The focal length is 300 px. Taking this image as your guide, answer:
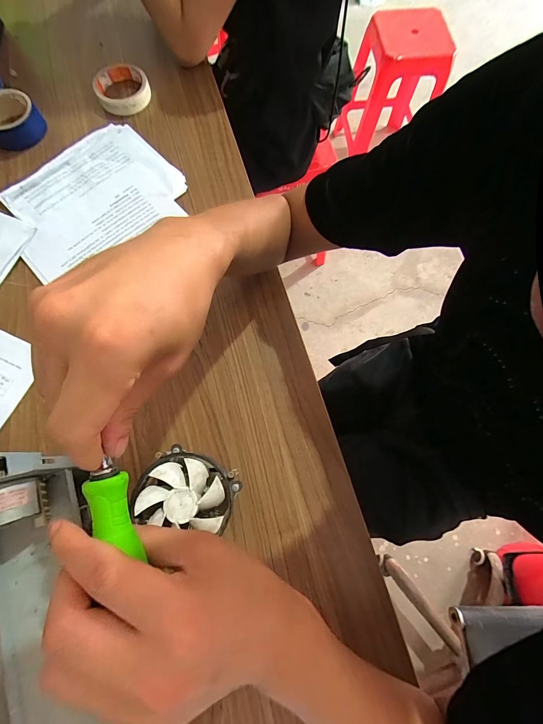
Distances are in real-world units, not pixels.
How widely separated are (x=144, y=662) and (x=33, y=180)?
589 mm

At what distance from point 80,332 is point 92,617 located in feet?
0.42

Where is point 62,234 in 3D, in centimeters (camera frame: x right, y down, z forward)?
(-29.4, -17.9, 42.5)

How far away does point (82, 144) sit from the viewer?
0.47m

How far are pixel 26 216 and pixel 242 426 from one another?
0.43 m

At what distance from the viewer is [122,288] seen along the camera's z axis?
13.9cm

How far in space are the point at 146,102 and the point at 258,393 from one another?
0.53 m

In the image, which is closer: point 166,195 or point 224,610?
point 224,610

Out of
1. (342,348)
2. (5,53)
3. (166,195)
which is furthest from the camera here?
(342,348)

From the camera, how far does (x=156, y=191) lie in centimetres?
45.2

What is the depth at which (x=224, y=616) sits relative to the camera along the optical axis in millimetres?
148

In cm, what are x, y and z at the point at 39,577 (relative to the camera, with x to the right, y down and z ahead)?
(-19.3, 17.9, 24.8)

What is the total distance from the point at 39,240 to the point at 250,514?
1.518 feet

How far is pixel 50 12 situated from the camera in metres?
0.54

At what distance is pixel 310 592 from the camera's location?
1.043ft

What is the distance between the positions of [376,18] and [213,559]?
1.58 meters

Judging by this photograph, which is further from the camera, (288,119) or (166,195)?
(288,119)

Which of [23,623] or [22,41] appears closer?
[23,623]

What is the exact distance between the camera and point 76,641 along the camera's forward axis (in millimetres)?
128

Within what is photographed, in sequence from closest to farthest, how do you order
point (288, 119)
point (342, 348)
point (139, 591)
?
point (139, 591) → point (288, 119) → point (342, 348)

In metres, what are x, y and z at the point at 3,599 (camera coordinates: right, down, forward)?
(-0.220, 0.195, 0.245)

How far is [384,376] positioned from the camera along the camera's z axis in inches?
20.26

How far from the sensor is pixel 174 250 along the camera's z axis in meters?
0.17
